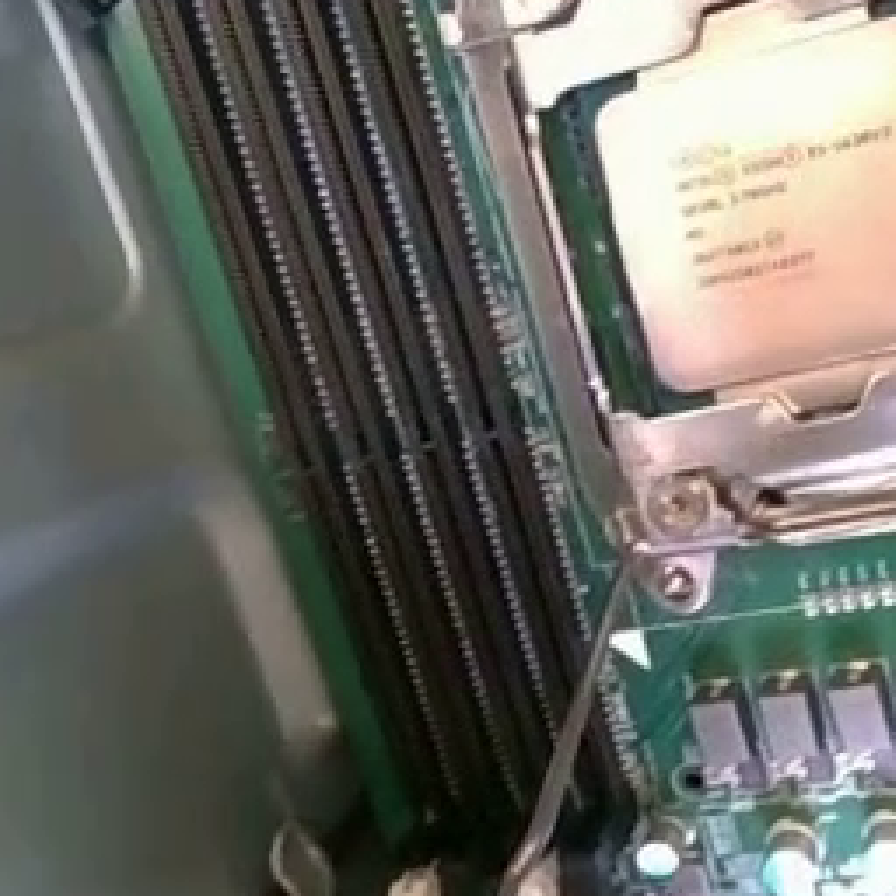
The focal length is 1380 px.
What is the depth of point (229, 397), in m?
0.212
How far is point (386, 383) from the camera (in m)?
0.203
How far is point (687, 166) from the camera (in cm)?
17.2
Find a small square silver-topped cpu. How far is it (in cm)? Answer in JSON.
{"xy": [785, 176], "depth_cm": 16.8}
